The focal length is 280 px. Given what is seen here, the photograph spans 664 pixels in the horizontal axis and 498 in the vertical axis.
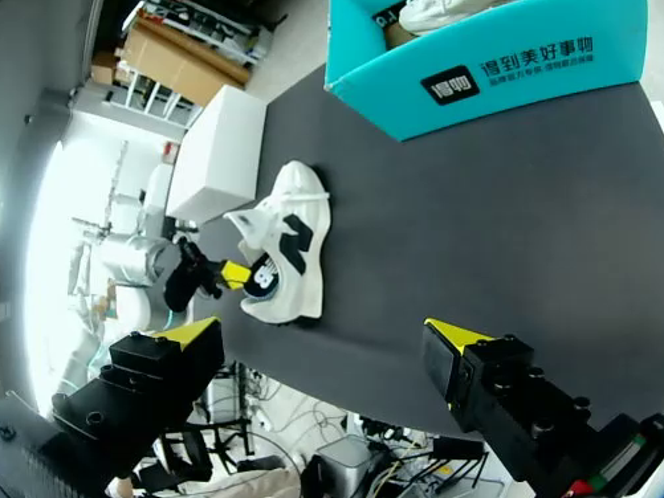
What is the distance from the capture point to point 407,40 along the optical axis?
0.384 m

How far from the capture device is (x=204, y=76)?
2.673 meters

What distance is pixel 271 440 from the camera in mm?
1662

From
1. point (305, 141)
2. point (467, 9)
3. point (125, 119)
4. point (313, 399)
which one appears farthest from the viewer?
point (125, 119)

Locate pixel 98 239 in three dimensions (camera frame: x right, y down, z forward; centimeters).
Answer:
(-148.6, -2.5, 133.8)

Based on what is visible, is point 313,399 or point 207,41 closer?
point 313,399

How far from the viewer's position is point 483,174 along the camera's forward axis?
0.984 ft

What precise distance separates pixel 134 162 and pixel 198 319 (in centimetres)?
441.0

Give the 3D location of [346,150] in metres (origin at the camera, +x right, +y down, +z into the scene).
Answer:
(0.026, -0.172, 0.470)

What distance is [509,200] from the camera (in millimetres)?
274

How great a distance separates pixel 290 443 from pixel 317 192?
1756 mm

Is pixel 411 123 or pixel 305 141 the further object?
pixel 305 141

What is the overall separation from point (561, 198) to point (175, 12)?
3.643 meters

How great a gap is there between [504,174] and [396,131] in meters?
0.161

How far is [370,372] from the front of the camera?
0.376m

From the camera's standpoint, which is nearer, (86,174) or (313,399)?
(313,399)

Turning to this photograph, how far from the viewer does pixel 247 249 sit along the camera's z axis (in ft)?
1.478

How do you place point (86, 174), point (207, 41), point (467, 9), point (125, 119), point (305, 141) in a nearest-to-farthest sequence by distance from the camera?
point (467, 9) < point (305, 141) < point (207, 41) < point (86, 174) < point (125, 119)

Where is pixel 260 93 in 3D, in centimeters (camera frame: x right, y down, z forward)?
(-75.4, -163.2, 256.7)

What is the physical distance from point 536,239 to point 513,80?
0.582 ft

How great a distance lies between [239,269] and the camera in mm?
413

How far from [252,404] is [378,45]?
87.77 inches

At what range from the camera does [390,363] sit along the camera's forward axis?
1.171ft
